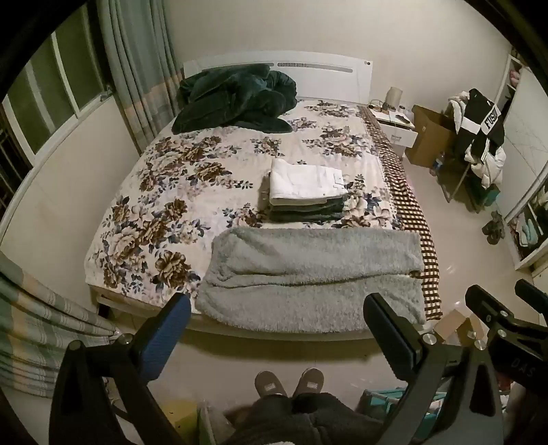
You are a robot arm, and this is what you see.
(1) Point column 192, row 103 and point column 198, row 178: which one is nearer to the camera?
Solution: point column 198, row 178
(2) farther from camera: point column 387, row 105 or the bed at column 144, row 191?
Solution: point column 387, row 105
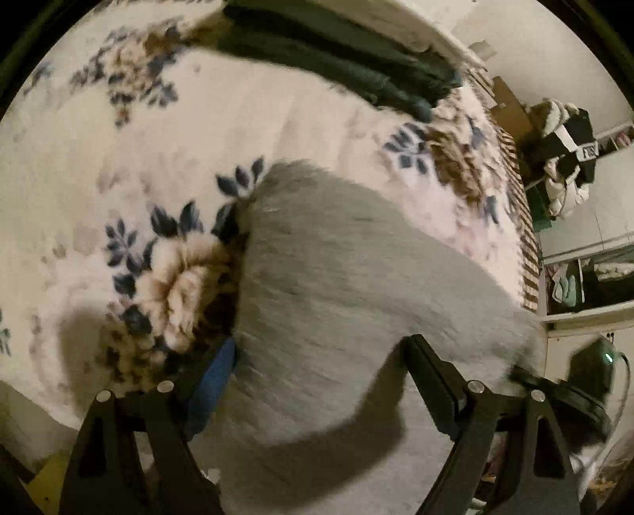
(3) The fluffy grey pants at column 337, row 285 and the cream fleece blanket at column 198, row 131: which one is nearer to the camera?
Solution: the fluffy grey pants
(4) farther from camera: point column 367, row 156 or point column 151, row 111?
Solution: point column 367, row 156
